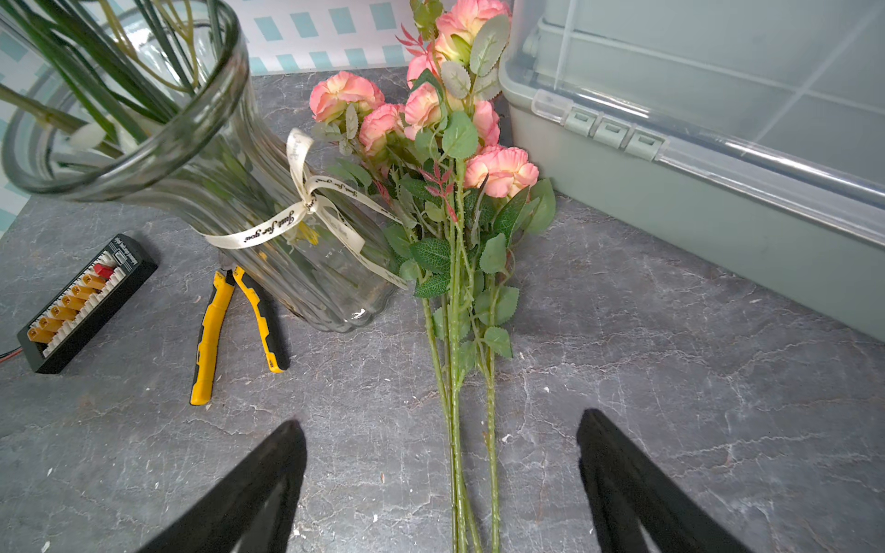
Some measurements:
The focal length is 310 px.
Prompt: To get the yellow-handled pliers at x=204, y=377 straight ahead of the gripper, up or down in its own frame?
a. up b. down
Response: b

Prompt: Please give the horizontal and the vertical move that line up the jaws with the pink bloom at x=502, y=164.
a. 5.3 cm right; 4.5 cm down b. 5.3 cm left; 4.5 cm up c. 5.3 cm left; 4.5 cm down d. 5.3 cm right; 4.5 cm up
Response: d

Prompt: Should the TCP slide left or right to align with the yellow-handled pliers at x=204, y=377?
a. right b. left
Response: b

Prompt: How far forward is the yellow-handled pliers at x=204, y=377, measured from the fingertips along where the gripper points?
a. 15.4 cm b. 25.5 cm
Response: a

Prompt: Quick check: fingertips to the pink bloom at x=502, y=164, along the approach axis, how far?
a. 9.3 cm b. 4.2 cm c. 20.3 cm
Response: c

